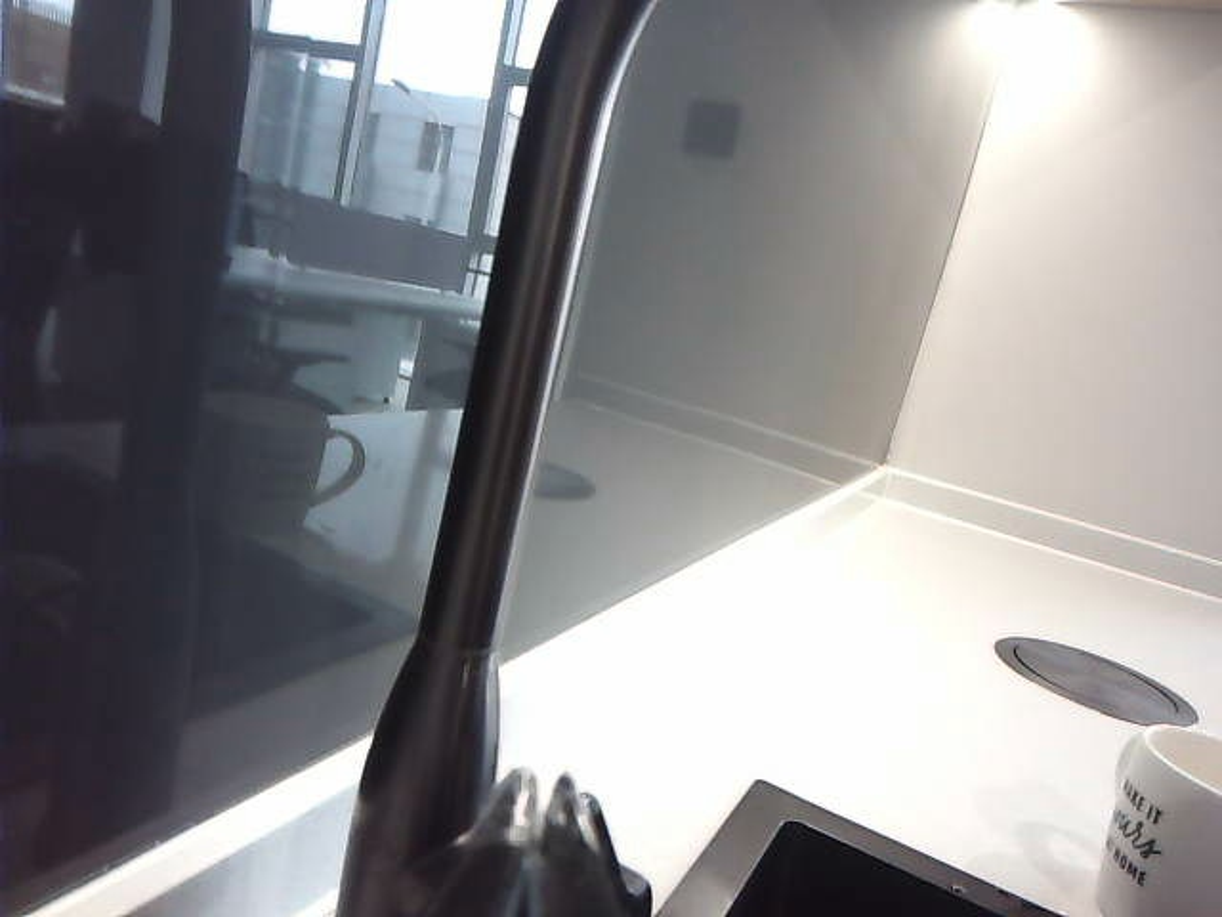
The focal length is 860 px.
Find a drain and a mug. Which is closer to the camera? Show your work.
Drain: at (1104, 686), depth ≈ 76.5 cm
Mug: at (260, 440), depth ≈ 27.7 cm
Comparison: 27.7 < 76.5
Closer: mug
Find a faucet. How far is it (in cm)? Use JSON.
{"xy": [430, 768], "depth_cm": 25.1}
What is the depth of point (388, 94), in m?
0.28
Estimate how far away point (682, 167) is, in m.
0.50
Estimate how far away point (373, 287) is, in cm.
30.0
